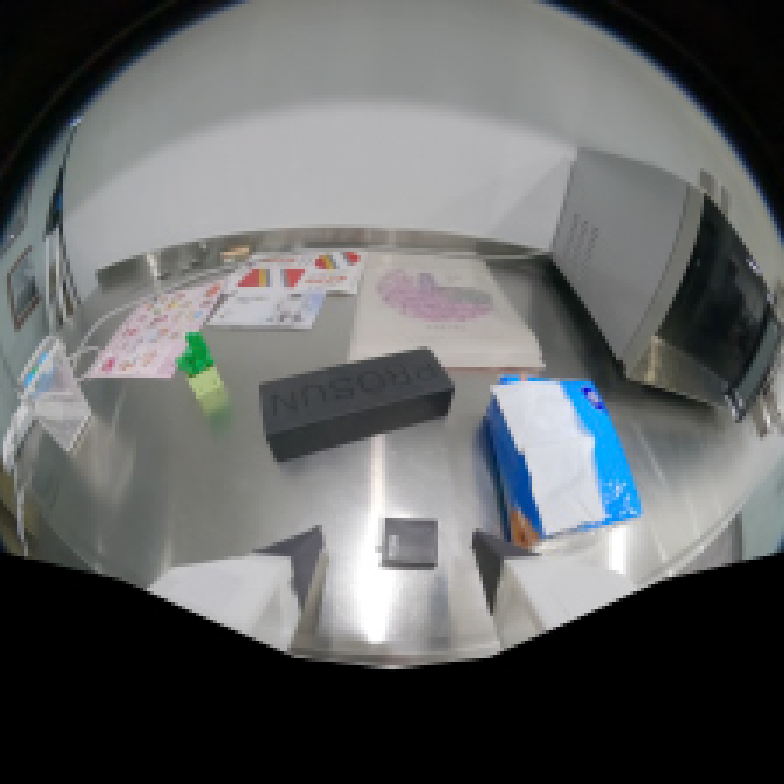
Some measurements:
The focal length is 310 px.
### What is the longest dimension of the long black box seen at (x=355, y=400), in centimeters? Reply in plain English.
Approximately 15.4cm.

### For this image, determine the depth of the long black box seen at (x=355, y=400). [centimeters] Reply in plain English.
It's about 23.2cm away.

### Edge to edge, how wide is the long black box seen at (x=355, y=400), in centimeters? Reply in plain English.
It measures about 6.1cm.

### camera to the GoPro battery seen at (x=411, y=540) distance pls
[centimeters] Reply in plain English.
Roughly 18.5cm from the viewpoint.

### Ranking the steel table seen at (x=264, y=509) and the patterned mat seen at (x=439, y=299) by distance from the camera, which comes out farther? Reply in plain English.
Farther: the patterned mat

